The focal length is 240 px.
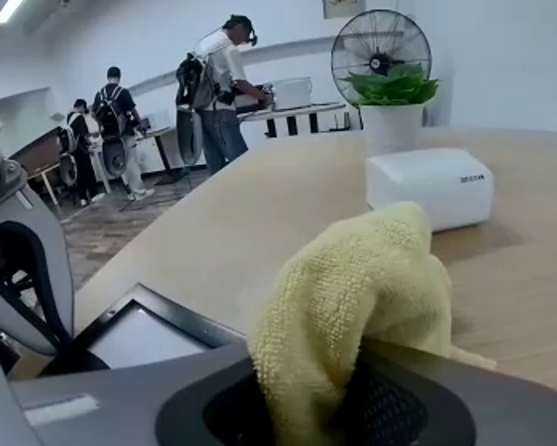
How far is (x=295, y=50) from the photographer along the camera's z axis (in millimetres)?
2410

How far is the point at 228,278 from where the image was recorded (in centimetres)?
19.5

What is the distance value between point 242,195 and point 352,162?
19.6 cm

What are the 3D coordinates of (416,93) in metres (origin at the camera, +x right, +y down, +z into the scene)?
(0.195, -0.192, 0.287)

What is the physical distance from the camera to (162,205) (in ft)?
9.058

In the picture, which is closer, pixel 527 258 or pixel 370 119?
pixel 527 258

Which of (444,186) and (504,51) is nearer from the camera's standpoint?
(444,186)

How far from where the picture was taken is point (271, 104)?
77.27 inches

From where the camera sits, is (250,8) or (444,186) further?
(250,8)

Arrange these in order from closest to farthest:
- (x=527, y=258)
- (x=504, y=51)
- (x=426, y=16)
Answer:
(x=527, y=258) → (x=504, y=51) → (x=426, y=16)

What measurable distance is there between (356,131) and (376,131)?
1.072 ft

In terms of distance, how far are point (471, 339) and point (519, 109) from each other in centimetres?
113.6

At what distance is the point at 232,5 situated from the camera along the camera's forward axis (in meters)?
2.277

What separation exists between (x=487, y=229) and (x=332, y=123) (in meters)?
2.781

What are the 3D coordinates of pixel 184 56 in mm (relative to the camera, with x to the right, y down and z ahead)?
(-1282, -2113, 2734)

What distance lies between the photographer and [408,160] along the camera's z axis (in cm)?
19.5

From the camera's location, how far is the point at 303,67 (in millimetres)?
2492

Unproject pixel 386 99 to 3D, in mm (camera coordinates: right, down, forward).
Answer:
(147, -176, 294)

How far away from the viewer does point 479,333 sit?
0.322 ft

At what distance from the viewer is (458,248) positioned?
159 millimetres

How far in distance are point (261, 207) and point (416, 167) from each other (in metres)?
0.189

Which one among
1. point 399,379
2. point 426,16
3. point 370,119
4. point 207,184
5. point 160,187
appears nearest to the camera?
point 399,379

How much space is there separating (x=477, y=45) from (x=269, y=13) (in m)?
2.334
